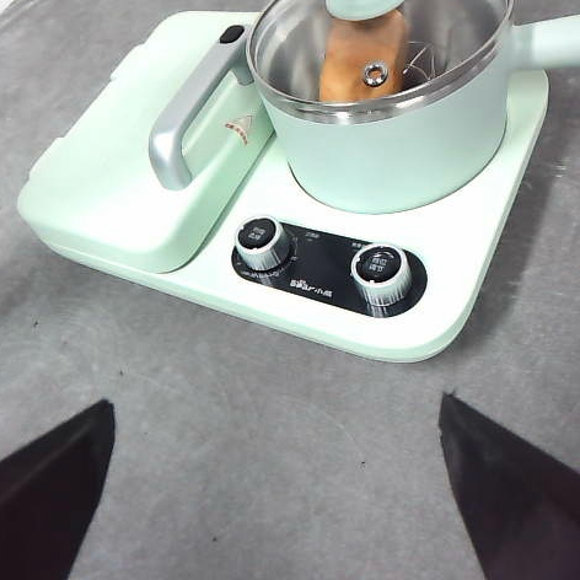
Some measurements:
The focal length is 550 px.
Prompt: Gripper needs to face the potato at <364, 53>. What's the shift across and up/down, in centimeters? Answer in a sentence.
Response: You'd go 5.1 cm to the right and 8.0 cm up.

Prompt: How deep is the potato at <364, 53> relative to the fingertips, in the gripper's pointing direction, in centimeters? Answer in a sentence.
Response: It's 25.1 cm.

